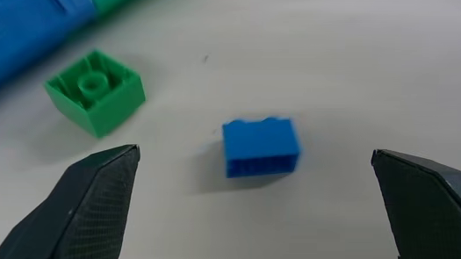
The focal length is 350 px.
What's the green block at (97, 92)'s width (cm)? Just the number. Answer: 4.2
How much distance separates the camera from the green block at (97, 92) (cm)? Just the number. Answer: 16.6
